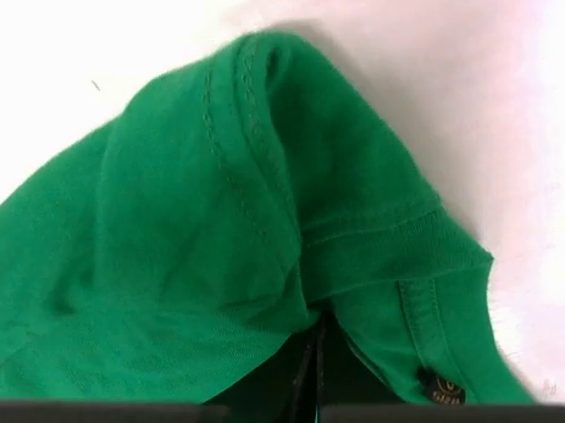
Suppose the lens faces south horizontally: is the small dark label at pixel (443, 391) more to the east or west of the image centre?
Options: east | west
west
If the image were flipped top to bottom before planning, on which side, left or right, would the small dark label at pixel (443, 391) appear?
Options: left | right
right
